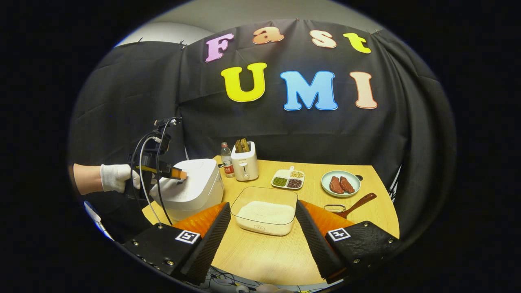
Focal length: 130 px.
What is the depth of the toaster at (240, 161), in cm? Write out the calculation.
Actual size: about 12.4 cm
Endpoints: (231, 163), (257, 159)
Apparent size = sqrt((257 - 231)^2 + (163 - 159)^2) = 26 px
Depth = focal length * actual size / apparent size = 130 * 12.4 / 26 = 62.0 cm
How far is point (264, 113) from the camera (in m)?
0.81
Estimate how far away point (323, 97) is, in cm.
68.1
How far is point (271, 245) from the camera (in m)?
0.29
